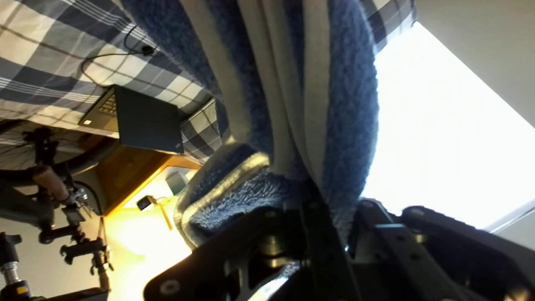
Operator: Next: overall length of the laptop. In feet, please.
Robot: 1.2 feet.
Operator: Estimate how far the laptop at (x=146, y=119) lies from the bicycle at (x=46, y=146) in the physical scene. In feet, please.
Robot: 1.4 feet.
